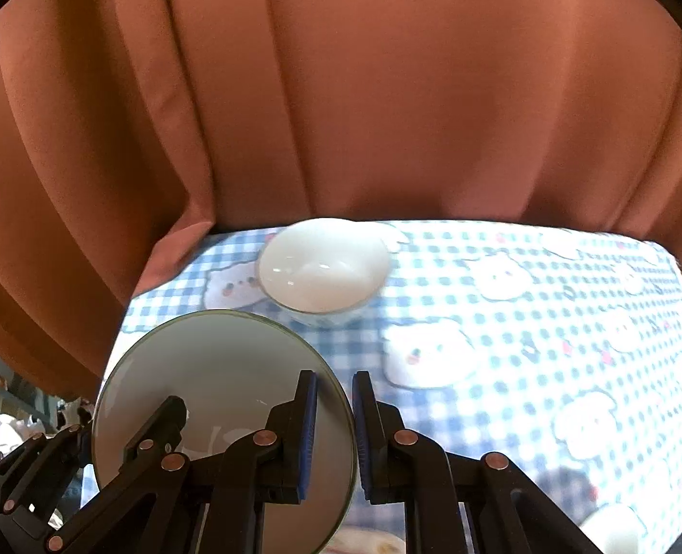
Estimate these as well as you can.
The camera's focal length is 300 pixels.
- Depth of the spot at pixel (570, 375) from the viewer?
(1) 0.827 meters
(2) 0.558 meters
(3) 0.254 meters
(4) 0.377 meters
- 3
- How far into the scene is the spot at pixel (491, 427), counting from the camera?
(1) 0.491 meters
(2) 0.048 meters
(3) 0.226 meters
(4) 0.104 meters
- 3
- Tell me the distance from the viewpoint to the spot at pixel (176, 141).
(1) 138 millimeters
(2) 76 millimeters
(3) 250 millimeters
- 3
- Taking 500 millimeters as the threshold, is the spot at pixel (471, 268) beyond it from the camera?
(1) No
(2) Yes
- 1
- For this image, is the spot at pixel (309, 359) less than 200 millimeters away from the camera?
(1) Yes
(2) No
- 1
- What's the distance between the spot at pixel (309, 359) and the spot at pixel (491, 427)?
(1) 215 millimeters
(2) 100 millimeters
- 1
